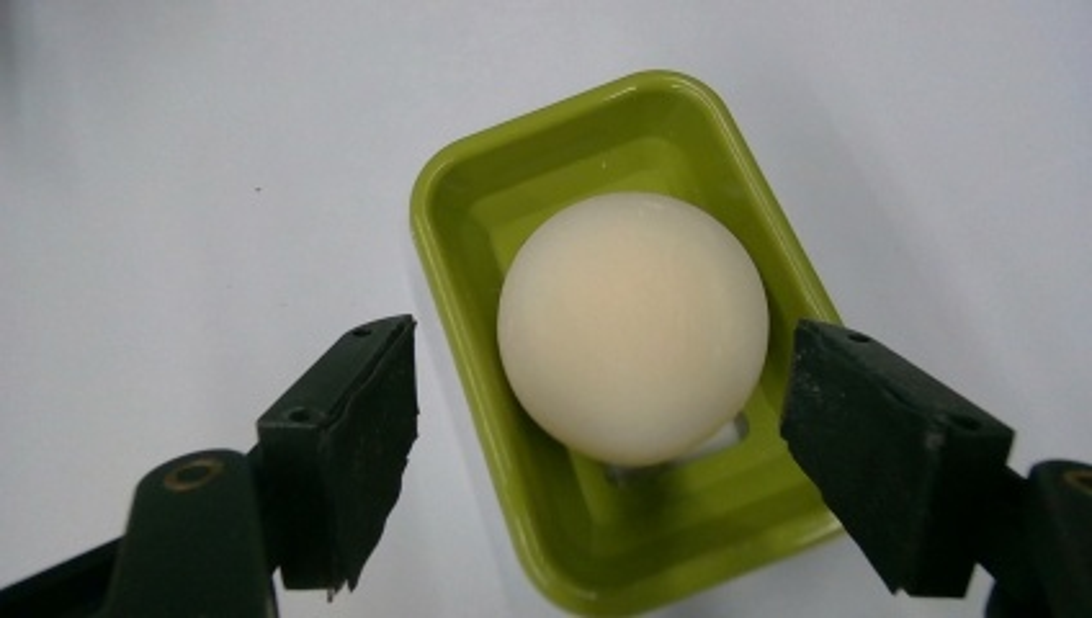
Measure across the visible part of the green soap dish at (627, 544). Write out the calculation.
True size ≈ 12.7 cm
Edges: (565, 101), (723, 577)
Size in the image = sqrt((723 - 565)^2 + (577 - 101)^2) = 502 px
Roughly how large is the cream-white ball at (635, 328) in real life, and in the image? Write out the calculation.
True size ≈ 6.4 cm
Edges: (511, 266), (753, 387)
Size in the image = sqrt((753 - 511)^2 + (387 - 266)^2) = 271 px
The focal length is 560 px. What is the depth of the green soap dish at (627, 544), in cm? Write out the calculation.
Distance from the camera = focal length * true size / size in the image = 560 * 12.7 / 502 = 14.2 cm
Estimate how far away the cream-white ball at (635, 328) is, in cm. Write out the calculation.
Distance from the camera = focal length * true size / size in the image = 560 * 6.4 / 271 = 13.2 cm
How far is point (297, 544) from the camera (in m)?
0.063
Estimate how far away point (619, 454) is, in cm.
12.6
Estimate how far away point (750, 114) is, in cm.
19.0
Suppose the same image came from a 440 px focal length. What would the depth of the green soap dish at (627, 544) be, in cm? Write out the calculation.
Distance from the camera = focal length * true size / size in the image = 440 * 12.7 / 502 = 11.1 cm
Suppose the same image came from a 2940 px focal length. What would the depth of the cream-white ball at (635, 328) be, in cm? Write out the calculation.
Distance from the camera = focal length * true size / size in the image = 2940 * 6.4 / 271 = 69.4 cm
